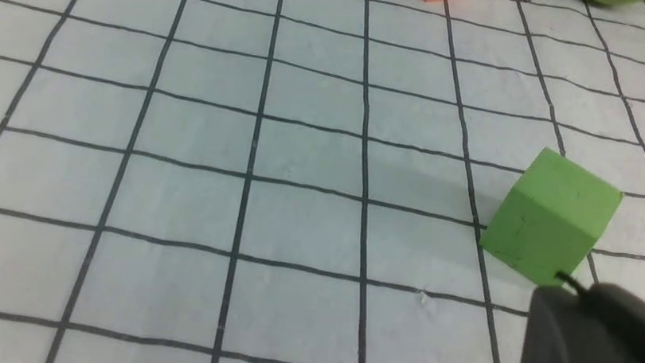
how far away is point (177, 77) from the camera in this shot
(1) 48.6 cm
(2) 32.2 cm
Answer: 2
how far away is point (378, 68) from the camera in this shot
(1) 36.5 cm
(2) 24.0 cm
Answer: 1
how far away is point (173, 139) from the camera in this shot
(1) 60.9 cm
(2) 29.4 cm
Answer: 2
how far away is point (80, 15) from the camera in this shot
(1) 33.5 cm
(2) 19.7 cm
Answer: 1
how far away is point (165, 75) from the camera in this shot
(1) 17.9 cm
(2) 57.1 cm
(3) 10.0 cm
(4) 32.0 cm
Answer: 4
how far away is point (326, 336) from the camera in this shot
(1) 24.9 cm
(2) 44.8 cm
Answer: 1
